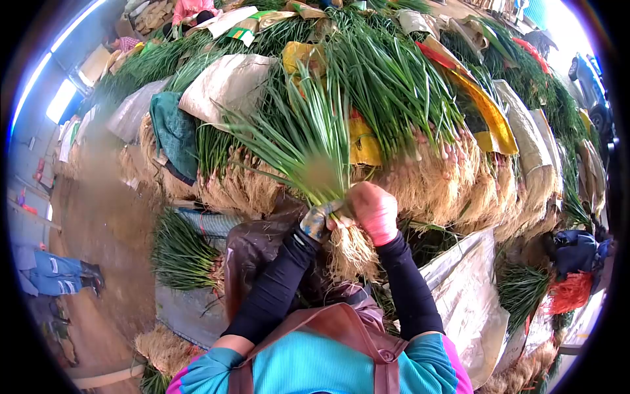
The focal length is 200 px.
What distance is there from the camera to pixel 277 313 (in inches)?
12.50

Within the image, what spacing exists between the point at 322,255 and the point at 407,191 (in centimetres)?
25.9

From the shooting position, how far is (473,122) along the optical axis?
413 millimetres

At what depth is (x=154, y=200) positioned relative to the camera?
89.2 centimetres

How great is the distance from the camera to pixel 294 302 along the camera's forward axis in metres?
0.396

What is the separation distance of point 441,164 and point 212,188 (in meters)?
0.662

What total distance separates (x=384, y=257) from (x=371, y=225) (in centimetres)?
7.1

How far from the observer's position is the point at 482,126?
401 millimetres

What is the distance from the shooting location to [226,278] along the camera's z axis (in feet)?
1.285

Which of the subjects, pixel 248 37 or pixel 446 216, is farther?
pixel 248 37

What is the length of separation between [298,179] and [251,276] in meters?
0.241

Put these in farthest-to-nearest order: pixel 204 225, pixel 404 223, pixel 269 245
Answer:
pixel 204 225 → pixel 404 223 → pixel 269 245

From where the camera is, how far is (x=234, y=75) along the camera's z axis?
0.652 meters

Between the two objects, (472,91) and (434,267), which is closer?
(472,91)

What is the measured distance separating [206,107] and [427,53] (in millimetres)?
787

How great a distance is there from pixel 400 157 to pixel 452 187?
0.499 feet

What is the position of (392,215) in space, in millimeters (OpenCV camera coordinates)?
(146, 45, 361)

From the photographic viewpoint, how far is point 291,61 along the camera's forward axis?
54.1 centimetres

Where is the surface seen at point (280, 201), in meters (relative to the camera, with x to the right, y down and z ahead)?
(-0.093, 0.027, 0.532)

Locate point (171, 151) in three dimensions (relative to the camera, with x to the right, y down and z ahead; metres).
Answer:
(-0.530, -0.147, 0.598)

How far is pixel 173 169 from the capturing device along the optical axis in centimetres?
62.8

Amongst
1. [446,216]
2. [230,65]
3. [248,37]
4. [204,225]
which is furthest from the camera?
[248,37]

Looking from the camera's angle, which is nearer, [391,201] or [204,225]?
[391,201]
